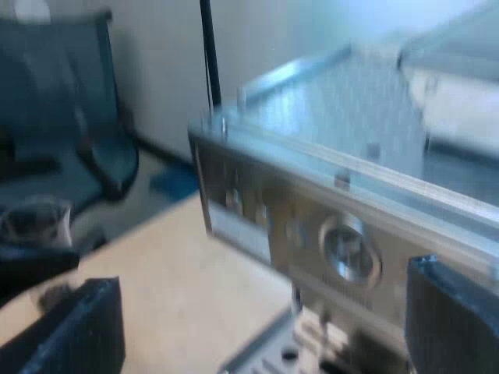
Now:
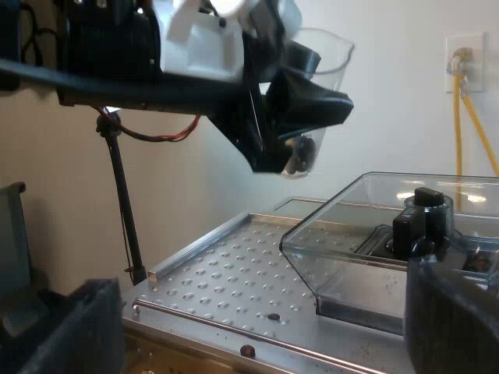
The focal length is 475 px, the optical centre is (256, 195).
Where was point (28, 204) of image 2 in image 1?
[115, 36]
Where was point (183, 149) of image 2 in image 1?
out of view
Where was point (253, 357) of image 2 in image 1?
[349, 183]
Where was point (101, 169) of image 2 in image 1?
[186, 3]
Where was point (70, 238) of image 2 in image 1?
[154, 76]
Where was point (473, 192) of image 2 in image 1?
out of view
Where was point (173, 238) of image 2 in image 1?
hidden
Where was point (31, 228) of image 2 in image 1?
[118, 63]
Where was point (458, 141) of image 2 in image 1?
out of view
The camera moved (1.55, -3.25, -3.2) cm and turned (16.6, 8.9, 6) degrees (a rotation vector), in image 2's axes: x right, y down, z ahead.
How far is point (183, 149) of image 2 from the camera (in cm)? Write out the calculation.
Same point in image 1: out of view, so can't triangulate
Estimated depth ≈ 148.0 cm
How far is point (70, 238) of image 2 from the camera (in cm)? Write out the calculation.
Same point in image 1: (154, 76)
Lens distortion: small
With the camera's turn undone = (154, 76) rotated by (-16.6, -8.9, -6) degrees = (72, 229)
Disparity in y = 229 - 238 = -9 px, too small to triangulate
Estimated depth ≈ 200.0 cm
